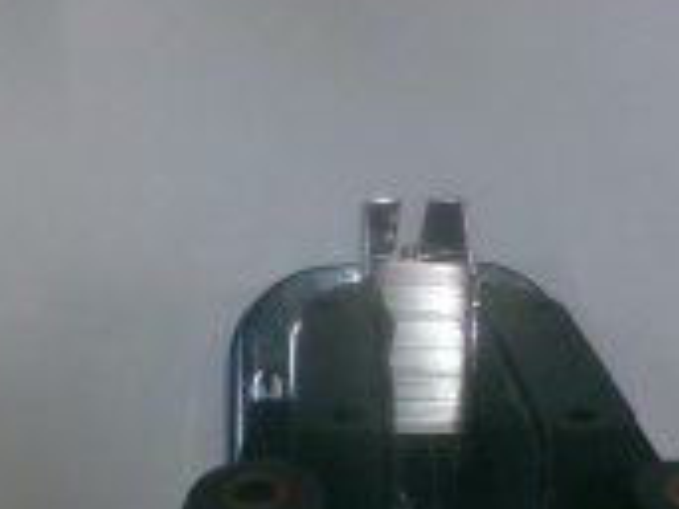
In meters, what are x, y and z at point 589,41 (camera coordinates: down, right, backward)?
(-0.047, 0.056, -0.194)

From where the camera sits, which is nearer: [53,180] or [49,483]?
[49,483]

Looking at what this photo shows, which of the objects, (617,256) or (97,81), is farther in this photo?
(97,81)

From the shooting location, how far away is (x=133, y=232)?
0.546 ft

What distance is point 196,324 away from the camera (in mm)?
156

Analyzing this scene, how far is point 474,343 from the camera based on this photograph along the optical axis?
95 millimetres

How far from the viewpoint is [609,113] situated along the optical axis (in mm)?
184

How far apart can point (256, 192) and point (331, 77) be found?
3.4cm

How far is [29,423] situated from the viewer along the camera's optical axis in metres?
0.146

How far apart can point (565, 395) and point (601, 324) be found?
0.084m

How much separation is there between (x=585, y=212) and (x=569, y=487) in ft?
0.346

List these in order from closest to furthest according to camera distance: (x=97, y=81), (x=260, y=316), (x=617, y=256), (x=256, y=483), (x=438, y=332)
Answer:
(x=256, y=483)
(x=438, y=332)
(x=260, y=316)
(x=617, y=256)
(x=97, y=81)

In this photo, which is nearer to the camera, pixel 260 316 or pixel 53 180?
pixel 260 316

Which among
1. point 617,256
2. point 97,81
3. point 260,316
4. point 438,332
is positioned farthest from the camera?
point 97,81

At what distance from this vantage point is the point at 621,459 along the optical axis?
0.073 meters

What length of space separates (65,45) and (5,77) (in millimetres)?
15

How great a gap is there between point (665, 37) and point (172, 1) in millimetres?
111

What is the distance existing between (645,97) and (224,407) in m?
0.111

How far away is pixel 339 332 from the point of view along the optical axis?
0.298 feet

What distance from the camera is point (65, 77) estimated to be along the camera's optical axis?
7.37 inches

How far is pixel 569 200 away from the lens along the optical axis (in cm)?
17.2

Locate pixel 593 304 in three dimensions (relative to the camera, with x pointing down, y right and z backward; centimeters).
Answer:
(0.9, 4.7, -15.9)

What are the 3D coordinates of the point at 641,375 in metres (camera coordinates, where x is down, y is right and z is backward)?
(0.022, 0.054, -0.152)
